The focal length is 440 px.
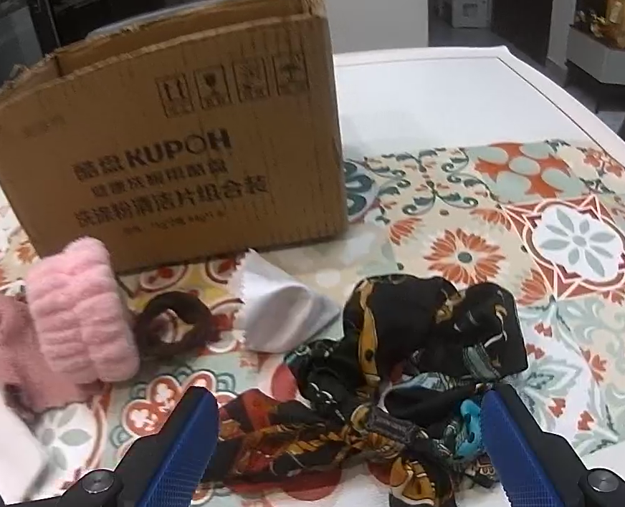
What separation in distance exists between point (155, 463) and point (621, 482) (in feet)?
0.303

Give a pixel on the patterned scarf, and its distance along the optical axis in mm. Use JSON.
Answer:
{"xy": [385, 411], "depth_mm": 185}

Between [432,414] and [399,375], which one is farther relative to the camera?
[399,375]

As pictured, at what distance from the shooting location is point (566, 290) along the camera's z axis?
9.80 inches

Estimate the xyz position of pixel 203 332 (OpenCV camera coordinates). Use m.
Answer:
(-0.065, 0.046, 0.252)

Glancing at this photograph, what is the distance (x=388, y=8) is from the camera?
1282mm

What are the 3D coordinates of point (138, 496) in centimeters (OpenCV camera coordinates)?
(-3.3, 4.4, 6.8)

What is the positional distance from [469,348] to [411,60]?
50.9 centimetres

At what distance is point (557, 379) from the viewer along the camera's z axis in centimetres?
20.6

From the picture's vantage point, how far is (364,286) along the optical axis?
222 millimetres

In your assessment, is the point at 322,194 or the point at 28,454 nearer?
the point at 28,454

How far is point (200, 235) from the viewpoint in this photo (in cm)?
29.2

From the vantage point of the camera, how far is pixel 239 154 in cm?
25.3

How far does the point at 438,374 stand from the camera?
0.196 metres

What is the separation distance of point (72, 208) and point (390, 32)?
1358 millimetres

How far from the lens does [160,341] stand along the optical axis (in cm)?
25.8

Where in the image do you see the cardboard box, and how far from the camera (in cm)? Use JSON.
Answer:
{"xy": [170, 139], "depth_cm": 24.2}

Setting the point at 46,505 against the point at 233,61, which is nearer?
the point at 46,505

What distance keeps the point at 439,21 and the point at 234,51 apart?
3765 millimetres
